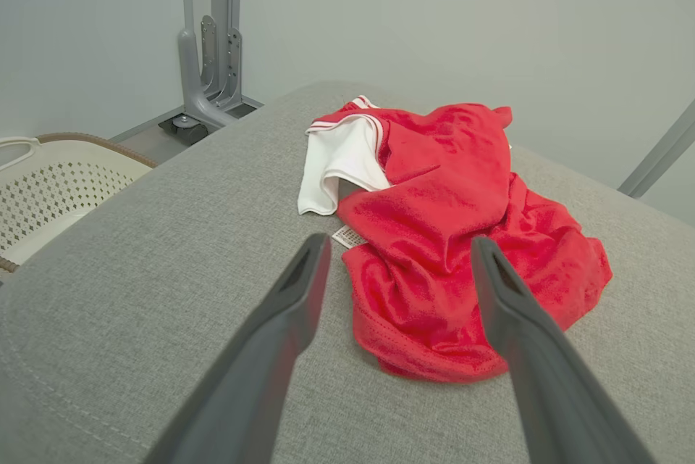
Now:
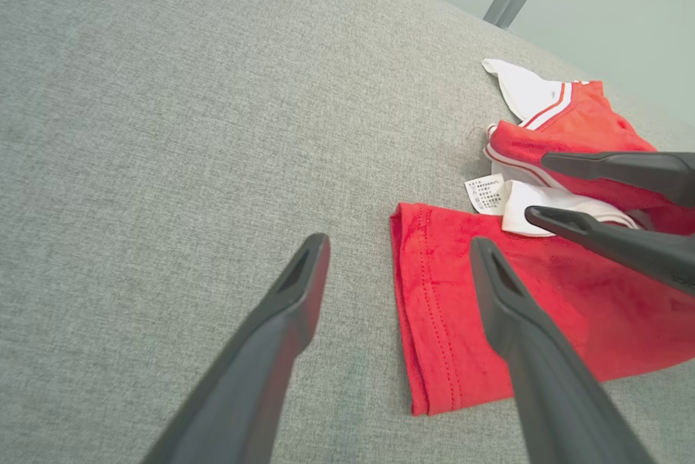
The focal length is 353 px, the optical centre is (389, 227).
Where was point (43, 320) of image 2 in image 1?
[417, 406]
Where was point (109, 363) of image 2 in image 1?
[458, 448]
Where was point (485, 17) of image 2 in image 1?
[619, 188]
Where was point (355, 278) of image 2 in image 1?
hidden
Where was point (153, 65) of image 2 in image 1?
hidden
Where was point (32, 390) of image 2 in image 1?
[413, 458]
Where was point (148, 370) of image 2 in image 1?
[482, 460]
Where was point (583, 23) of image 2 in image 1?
out of view
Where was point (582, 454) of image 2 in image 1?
on the gripper
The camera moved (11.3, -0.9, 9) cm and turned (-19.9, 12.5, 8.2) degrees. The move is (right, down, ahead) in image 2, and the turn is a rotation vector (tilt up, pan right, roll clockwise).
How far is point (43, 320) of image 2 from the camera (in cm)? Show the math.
Same point in image 1: (417, 406)
Lens distortion: too large to triangulate
Depth by eye ≈ 13.0 cm
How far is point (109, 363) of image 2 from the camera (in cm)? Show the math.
Same point in image 1: (458, 448)
Lens distortion: too large to triangulate
Depth by eye ≈ 13.3 cm
